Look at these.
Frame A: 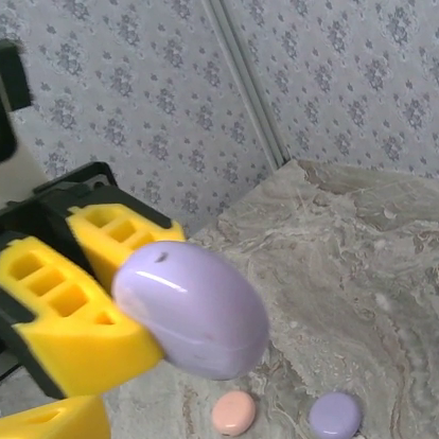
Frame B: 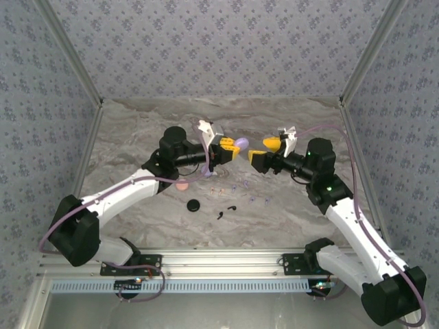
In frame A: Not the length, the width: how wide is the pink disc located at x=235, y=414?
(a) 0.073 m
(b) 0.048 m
(b) 0.048 m
